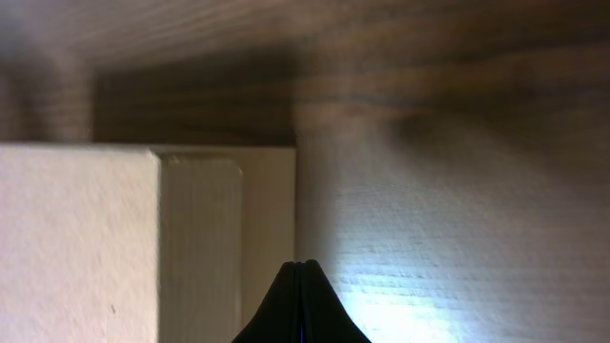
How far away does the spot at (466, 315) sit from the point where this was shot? Looks like 15.1cm.
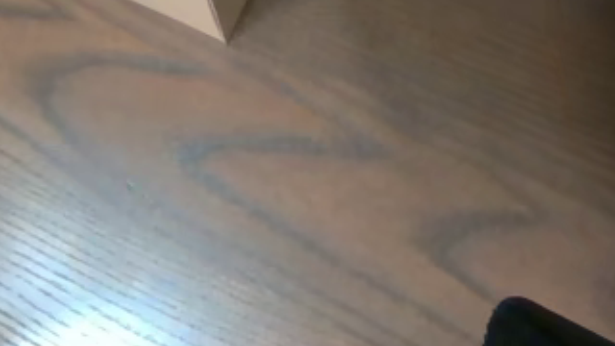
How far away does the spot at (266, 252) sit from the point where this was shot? Looks like 34.5cm.
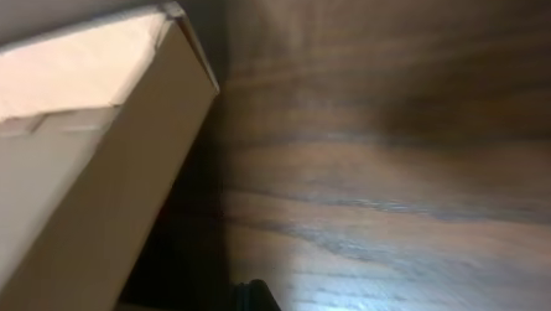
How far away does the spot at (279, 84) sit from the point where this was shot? Looks like 17.4cm.
